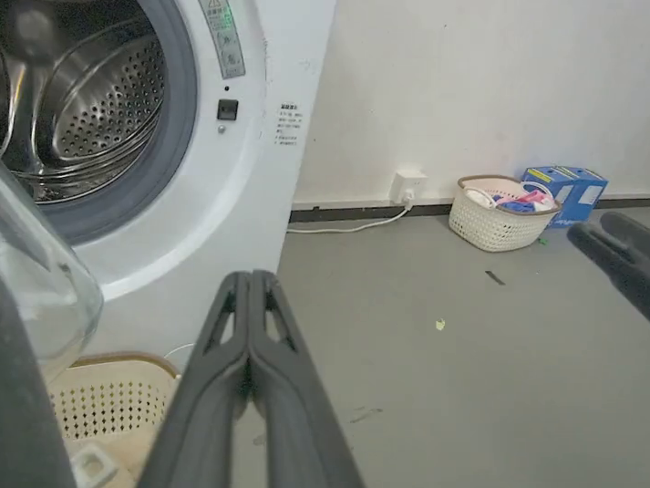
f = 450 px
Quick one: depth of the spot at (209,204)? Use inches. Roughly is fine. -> approx. 21 inches
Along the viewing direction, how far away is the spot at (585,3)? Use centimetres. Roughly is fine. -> approx. 130 centimetres
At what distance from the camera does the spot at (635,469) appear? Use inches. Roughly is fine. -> approx. 34 inches
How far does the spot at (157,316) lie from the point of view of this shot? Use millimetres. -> approx. 566 millimetres
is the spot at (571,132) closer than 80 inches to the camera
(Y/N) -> Y
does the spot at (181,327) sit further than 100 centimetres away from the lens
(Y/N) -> N
